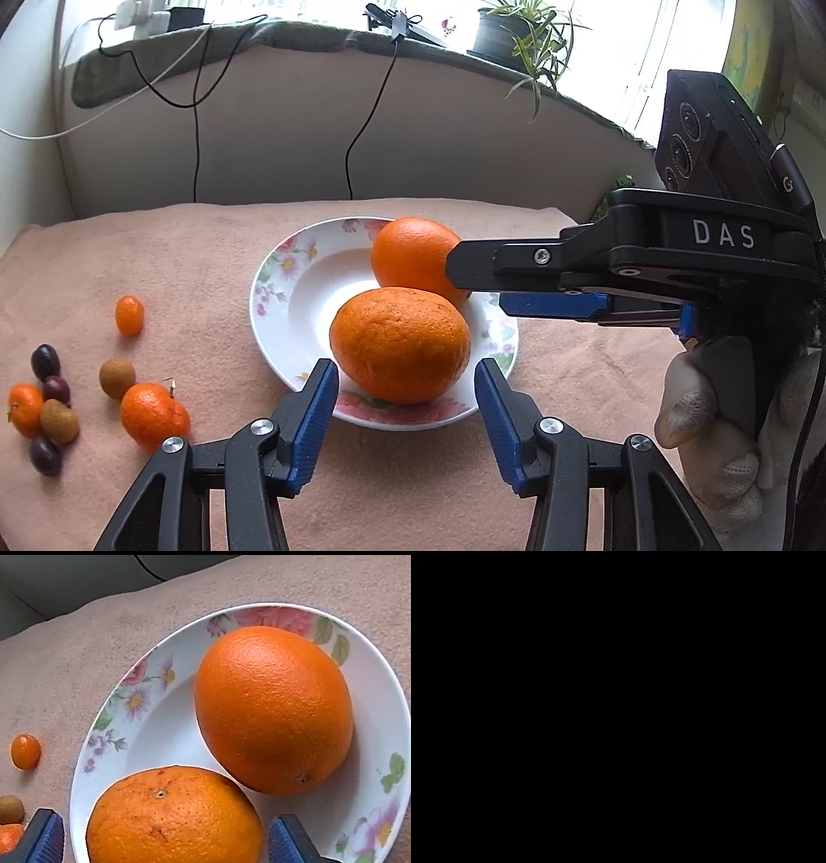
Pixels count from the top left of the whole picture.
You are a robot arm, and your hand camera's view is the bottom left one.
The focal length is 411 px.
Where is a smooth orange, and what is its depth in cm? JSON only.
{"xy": [274, 709], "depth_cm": 14.1}
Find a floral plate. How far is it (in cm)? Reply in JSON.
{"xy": [392, 695], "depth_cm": 14.6}
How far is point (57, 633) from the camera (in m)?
0.396
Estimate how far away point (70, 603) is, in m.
0.624
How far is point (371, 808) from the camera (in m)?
0.138
